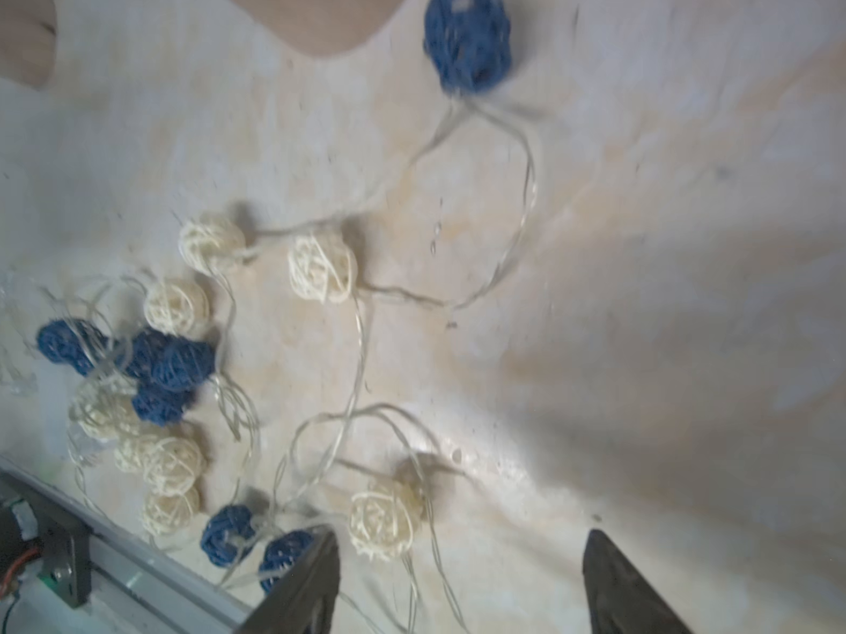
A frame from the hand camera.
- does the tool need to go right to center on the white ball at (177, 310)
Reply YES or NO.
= NO
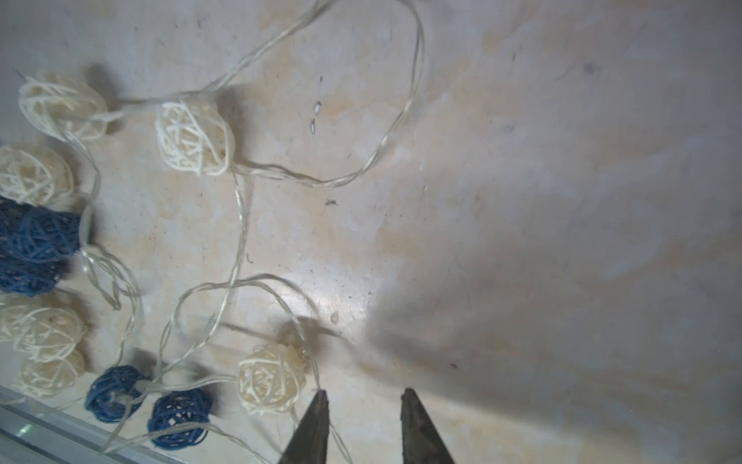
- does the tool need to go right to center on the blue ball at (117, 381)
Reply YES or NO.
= NO
